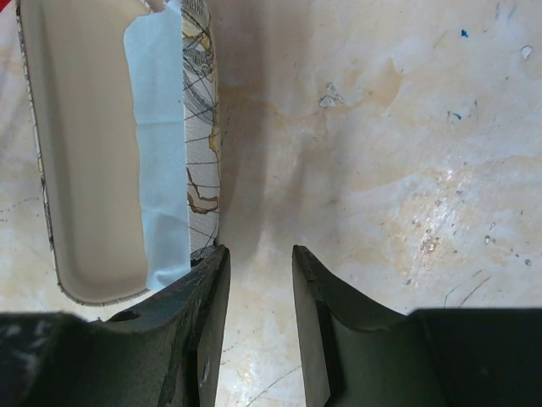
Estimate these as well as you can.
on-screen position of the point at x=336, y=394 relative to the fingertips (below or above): below
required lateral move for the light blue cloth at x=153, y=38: left
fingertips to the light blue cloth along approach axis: 89 millimetres
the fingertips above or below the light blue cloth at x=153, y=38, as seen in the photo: below
